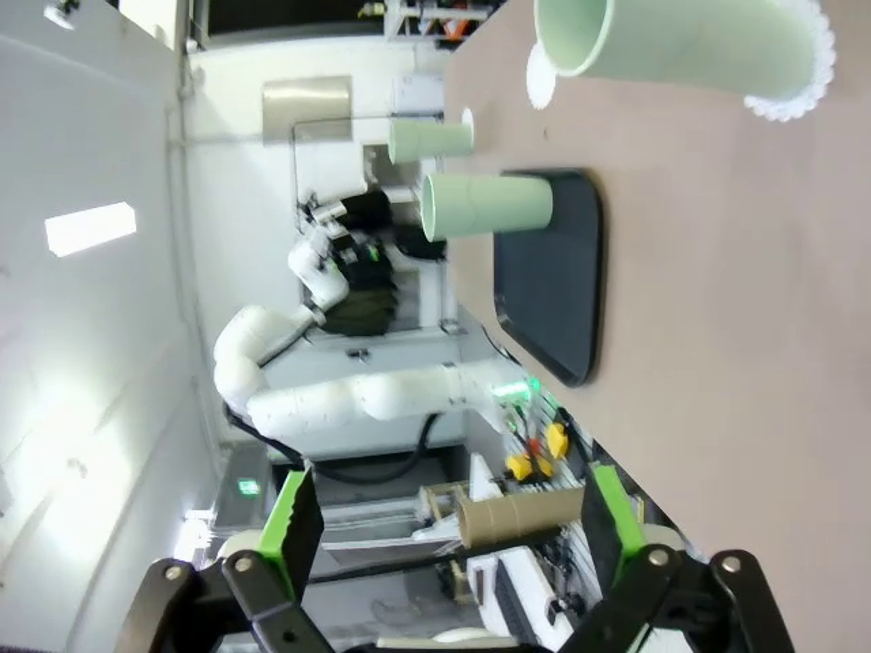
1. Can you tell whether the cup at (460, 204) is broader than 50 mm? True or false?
True
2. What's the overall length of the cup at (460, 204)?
171 mm
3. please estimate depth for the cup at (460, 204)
568 mm
